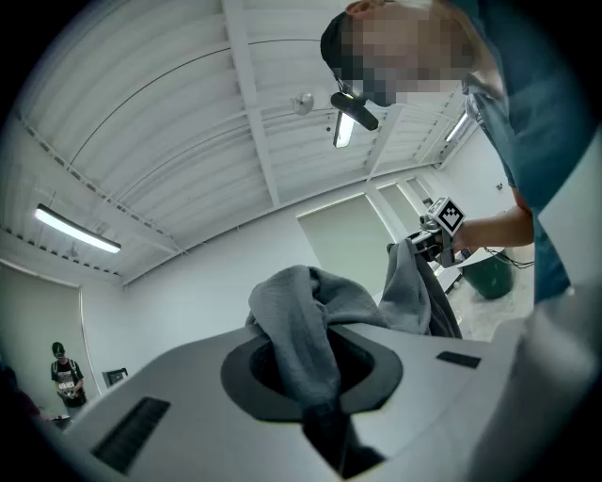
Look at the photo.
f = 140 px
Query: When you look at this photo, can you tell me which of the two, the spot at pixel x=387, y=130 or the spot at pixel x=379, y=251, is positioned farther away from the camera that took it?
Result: the spot at pixel x=379, y=251
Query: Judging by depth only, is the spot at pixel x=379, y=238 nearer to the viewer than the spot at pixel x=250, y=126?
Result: no
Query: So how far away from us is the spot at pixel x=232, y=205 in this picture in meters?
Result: 1.99 meters
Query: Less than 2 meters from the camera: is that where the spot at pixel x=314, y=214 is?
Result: no
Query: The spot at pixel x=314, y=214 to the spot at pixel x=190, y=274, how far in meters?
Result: 2.40 meters
